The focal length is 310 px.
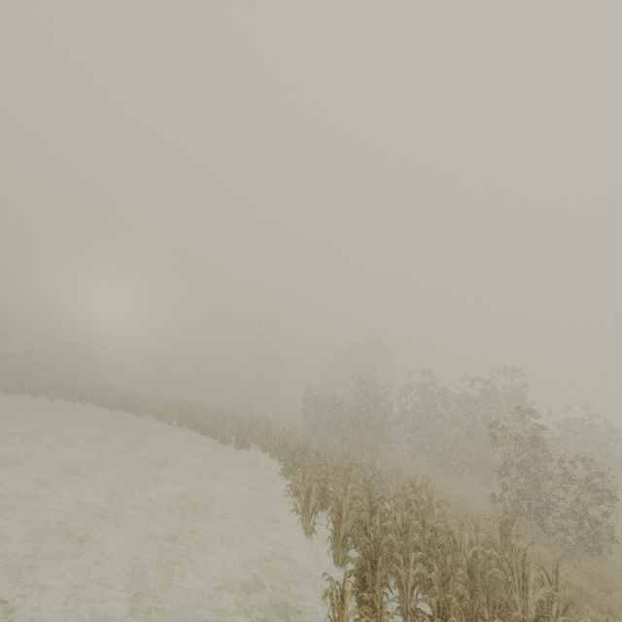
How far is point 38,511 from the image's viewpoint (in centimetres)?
905

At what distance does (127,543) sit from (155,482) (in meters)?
5.37

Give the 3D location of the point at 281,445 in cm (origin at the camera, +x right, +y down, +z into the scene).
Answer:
(-175, 795, 1838)

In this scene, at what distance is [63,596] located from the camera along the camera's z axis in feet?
19.6

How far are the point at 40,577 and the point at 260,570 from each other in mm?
4608

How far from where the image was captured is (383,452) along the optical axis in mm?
21969

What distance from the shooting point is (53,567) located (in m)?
6.77

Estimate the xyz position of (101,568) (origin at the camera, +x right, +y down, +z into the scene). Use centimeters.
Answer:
(-471, 578, 699)

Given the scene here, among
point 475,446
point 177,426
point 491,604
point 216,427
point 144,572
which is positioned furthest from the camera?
point 177,426

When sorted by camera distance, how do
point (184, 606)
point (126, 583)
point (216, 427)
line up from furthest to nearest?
point (216, 427), point (126, 583), point (184, 606)

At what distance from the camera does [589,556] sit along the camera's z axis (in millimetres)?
9656

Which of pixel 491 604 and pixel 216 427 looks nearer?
pixel 491 604

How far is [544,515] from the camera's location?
1058 cm

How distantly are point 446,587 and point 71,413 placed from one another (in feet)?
102

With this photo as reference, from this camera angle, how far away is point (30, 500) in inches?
382

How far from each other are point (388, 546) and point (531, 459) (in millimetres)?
7806

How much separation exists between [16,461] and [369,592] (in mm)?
15186

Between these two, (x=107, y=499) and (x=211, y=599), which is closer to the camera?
(x=211, y=599)

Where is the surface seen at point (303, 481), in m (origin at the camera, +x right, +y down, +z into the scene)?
(-0.25, 5.85, 10.67)

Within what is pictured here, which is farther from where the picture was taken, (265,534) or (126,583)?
(265,534)

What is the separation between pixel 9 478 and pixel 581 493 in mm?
19194

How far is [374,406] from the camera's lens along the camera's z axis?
23.5 m
